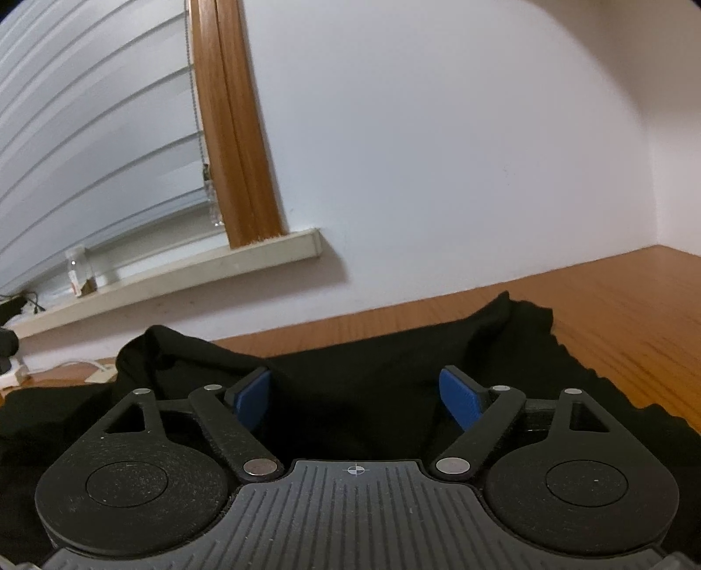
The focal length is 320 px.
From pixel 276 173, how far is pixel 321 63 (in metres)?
0.144

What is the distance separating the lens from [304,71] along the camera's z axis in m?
0.324

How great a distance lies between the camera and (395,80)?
0.329 meters

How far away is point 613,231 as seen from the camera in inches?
14.93

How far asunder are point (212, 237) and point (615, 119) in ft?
2.094

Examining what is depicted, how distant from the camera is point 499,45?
313 mm

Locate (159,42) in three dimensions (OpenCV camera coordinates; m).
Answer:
(-0.311, -0.391, 0.341)

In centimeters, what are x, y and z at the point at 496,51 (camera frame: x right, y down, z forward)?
(17.4, -30.5, 31.6)

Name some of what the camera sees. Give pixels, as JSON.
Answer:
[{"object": "black garment", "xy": [358, 377]}]

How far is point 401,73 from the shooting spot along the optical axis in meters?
0.327

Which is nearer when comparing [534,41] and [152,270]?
[534,41]

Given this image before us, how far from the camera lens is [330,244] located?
385 mm

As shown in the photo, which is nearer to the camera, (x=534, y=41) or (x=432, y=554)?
(x=432, y=554)

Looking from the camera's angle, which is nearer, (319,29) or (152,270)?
(319,29)

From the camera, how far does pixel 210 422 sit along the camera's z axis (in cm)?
7.2

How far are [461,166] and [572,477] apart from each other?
370 millimetres

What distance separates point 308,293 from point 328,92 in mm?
240

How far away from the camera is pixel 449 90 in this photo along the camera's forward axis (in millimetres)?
333
